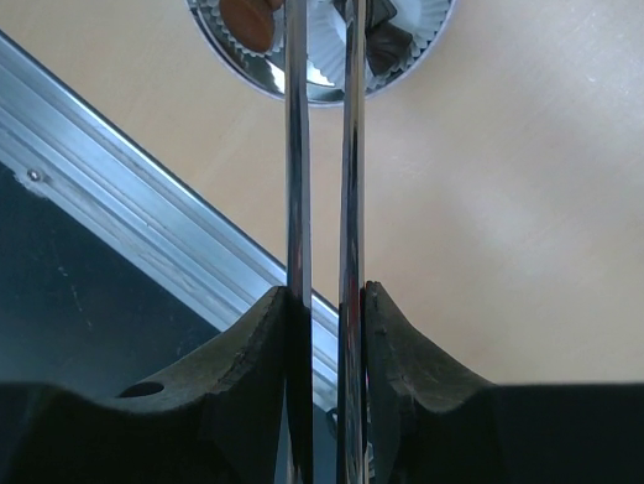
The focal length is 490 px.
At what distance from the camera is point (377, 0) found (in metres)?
0.25

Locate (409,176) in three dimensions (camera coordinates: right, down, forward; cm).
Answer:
(5.8, -4.3, 32.1)

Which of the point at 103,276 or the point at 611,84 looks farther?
the point at 103,276

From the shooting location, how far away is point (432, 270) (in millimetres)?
352

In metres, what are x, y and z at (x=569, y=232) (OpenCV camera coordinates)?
(0.164, -0.007, 0.315)

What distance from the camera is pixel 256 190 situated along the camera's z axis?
351mm

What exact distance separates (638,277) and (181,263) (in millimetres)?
335

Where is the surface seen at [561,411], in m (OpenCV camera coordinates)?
(0.016, 0.011, 0.032)

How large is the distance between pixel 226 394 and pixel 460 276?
0.30 m

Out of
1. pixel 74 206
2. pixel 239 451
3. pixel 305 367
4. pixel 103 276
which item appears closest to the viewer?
pixel 239 451

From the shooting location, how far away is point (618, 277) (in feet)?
1.06

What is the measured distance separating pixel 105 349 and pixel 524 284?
1.206 feet

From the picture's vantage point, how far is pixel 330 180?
1.091 ft

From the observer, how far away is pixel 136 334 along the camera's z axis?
1.445 feet

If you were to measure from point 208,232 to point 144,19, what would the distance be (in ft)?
0.49

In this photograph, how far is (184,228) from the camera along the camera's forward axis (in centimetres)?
37.7

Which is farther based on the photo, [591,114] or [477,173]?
[477,173]

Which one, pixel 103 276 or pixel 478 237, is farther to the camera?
pixel 103 276

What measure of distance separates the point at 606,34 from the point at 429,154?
4.63 inches

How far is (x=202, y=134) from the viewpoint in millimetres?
340

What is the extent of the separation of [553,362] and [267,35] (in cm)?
30.8

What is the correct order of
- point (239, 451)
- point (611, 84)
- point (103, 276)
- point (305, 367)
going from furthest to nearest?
point (103, 276) → point (611, 84) → point (305, 367) → point (239, 451)

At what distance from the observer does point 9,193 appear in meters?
0.40
